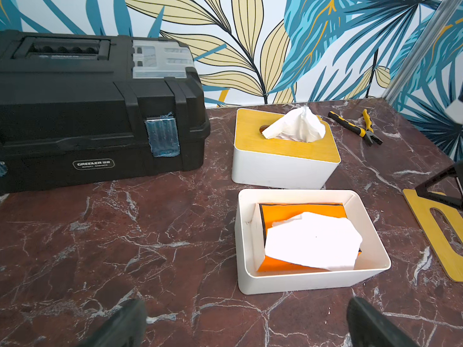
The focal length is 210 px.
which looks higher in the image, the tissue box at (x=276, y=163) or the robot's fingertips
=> the tissue box at (x=276, y=163)
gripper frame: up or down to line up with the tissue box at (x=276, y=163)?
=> down
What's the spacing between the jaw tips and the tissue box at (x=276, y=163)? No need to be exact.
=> 33 cm
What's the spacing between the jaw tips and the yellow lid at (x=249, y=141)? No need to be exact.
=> 34 cm
